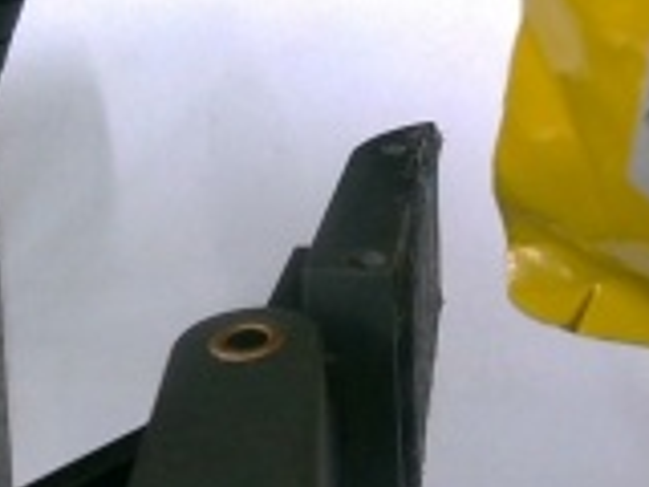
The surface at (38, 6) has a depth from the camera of 37.1 cm.
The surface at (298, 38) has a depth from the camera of 32.0 cm.
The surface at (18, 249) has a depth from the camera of 29.3 cm.
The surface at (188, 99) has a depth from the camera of 31.5 cm.
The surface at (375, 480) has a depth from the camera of 8.4 cm.
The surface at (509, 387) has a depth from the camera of 21.5 cm.
